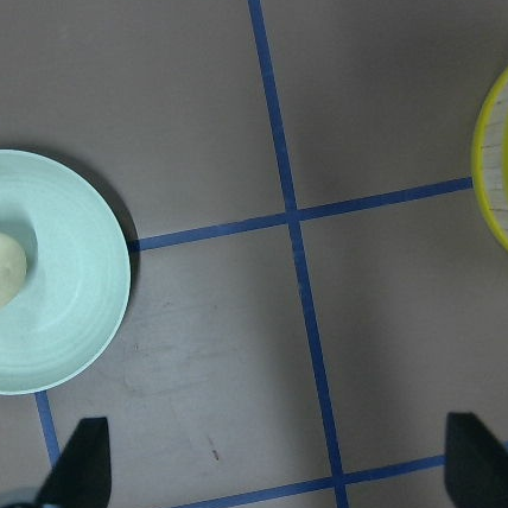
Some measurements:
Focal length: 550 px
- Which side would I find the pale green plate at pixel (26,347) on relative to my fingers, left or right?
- left
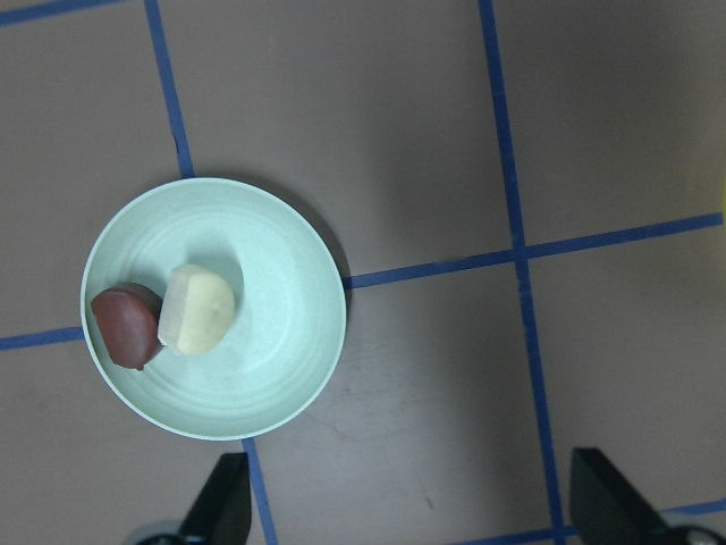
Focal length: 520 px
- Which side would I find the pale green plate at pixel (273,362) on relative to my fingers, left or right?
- left
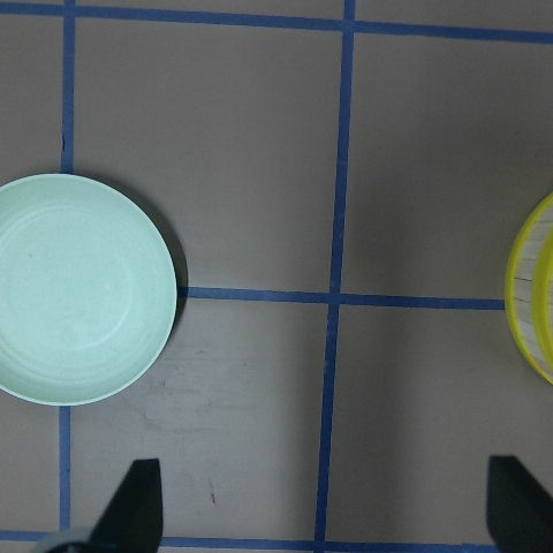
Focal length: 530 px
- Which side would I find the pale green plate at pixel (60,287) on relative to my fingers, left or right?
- left
